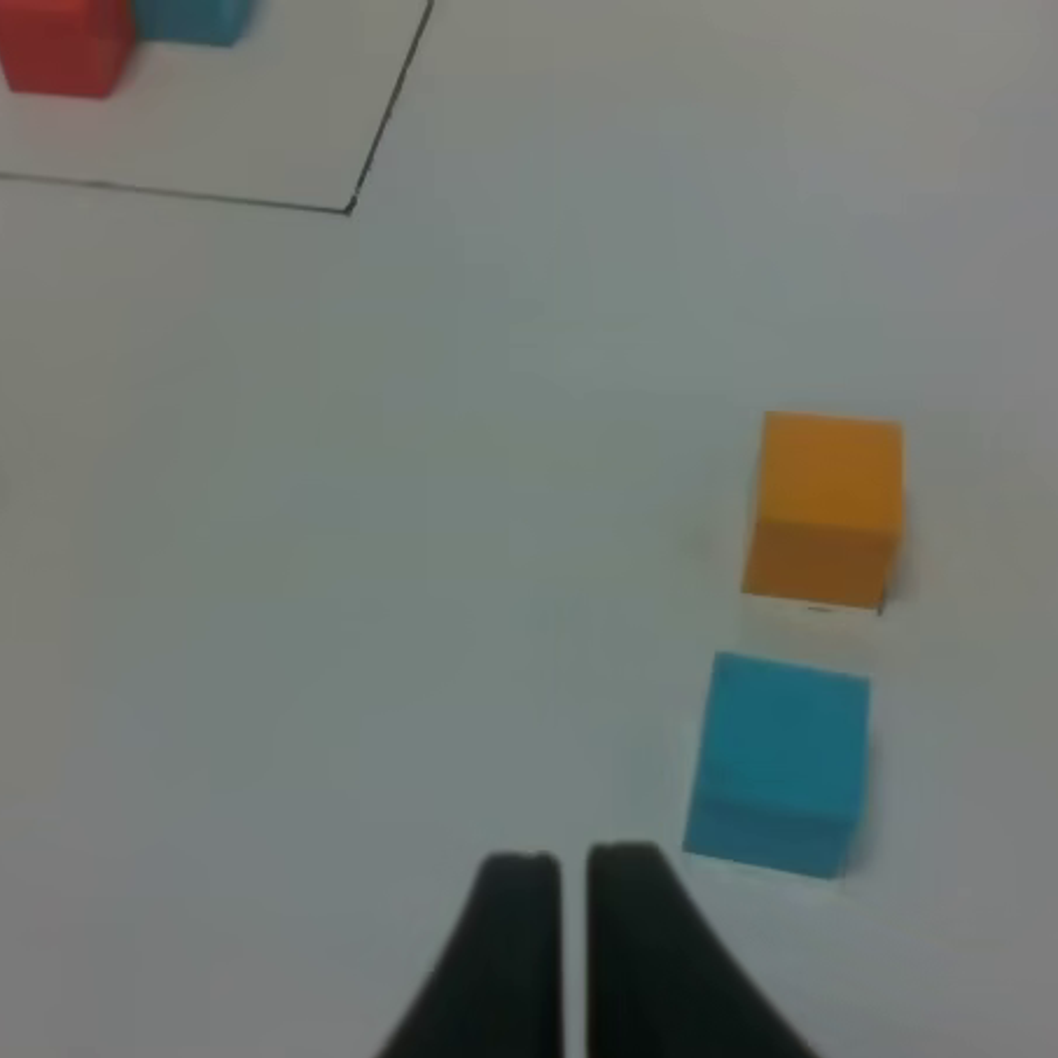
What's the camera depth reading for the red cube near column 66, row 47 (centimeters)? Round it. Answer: 54 centimetres
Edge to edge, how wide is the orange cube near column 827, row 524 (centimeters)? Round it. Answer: 4 centimetres
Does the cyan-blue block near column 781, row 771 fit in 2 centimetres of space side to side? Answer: no
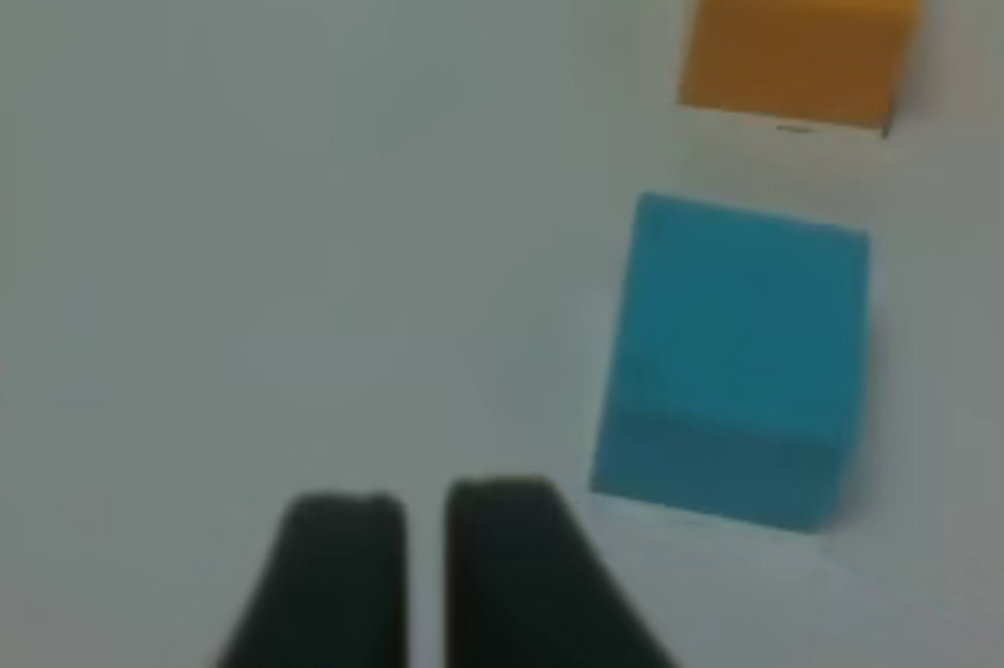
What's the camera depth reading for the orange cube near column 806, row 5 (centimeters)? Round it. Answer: 39 centimetres
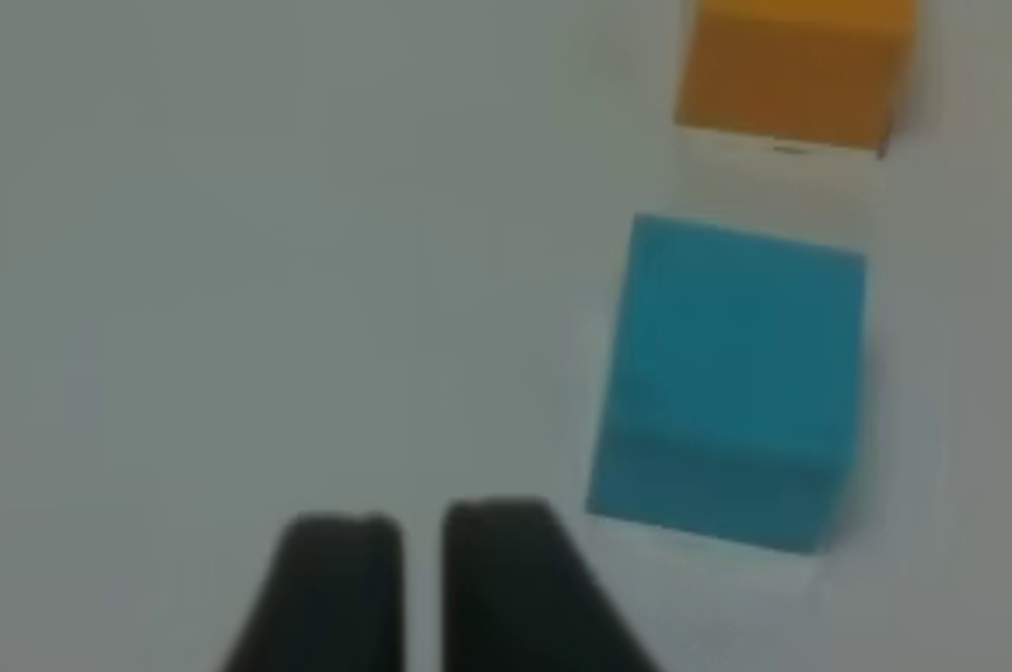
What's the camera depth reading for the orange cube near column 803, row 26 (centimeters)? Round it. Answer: 39 centimetres
